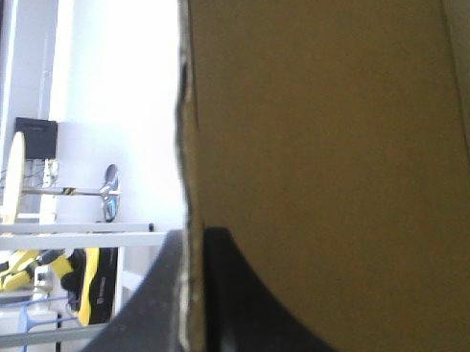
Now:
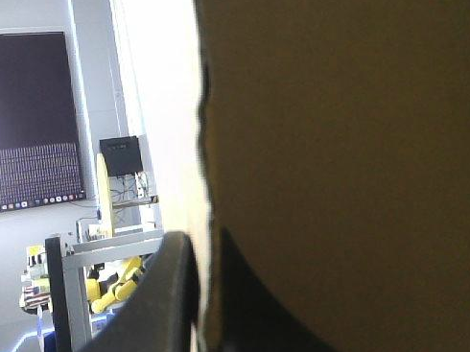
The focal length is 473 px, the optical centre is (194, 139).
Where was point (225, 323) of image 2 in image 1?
on the gripper
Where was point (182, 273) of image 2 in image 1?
on the gripper
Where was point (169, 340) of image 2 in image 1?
on the gripper
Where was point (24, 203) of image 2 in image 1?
out of view
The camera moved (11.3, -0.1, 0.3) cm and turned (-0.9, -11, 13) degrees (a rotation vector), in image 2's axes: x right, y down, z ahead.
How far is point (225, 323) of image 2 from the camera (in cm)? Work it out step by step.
Match in image 1: it moves with the camera, so can't triangulate
Estimated depth ≈ 7.6 cm
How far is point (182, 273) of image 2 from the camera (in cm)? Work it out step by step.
Match in image 1: it moves with the camera, so can't triangulate
Estimated depth ≈ 9.3 cm
